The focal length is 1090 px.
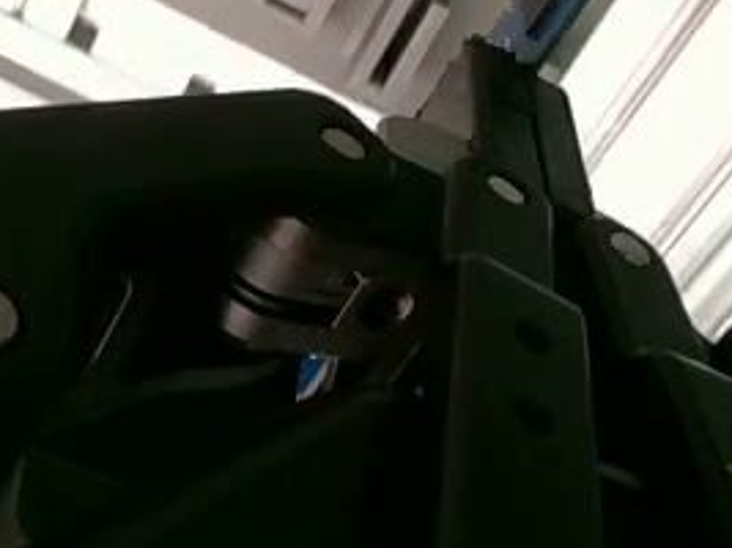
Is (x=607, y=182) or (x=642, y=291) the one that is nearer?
(x=642, y=291)

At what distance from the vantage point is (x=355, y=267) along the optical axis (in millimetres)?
108

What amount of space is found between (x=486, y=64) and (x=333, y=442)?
0.087m

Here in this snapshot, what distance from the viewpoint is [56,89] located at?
0.352m

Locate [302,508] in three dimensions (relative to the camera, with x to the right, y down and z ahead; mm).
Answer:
(-4, 16, 75)

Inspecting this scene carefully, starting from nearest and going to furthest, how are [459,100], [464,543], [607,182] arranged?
[464,543] < [459,100] < [607,182]

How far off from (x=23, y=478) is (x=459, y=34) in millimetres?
264

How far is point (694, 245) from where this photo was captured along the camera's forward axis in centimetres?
36.1

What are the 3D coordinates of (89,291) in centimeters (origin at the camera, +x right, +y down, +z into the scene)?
(-2.0, 0.1, 8.2)

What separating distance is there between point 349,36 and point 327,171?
0.225 m

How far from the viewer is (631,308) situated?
11.4cm

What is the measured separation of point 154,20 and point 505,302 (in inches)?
10.33

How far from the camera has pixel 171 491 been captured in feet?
0.238

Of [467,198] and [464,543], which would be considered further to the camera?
[467,198]

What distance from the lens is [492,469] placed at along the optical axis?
0.254 ft

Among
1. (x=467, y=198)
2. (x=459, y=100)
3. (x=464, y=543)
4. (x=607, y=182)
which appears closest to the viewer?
(x=464, y=543)

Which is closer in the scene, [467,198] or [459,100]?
[467,198]

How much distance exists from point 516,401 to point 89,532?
0.034m

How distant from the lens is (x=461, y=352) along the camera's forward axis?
0.087 meters

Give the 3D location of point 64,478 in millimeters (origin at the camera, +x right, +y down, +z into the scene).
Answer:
(-21, 14, 78)

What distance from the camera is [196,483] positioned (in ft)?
0.242

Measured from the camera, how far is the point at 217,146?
0.102 meters
